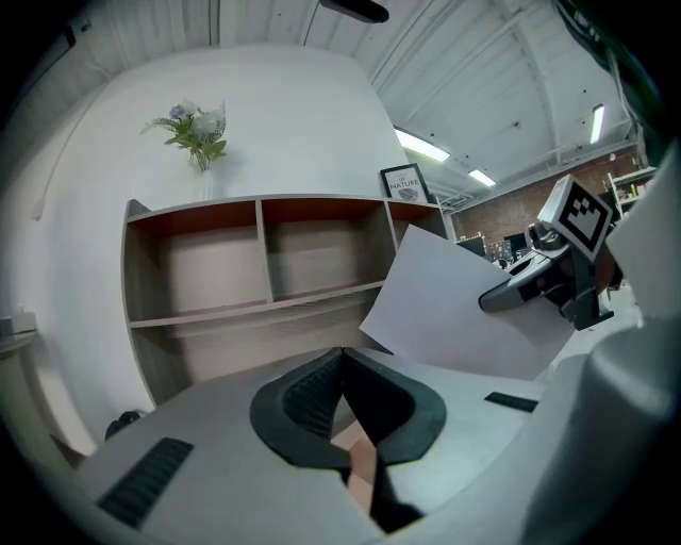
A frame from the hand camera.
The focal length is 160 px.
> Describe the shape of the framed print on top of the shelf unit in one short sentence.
It is rectangular.
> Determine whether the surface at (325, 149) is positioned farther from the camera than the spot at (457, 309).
yes
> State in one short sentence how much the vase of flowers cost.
I can't tell the price of the vase of flowers from a photo.
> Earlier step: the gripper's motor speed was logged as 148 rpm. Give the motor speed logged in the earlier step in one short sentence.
The logged motor speed was 148 rpm.
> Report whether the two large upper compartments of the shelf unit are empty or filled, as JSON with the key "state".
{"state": "empty"}
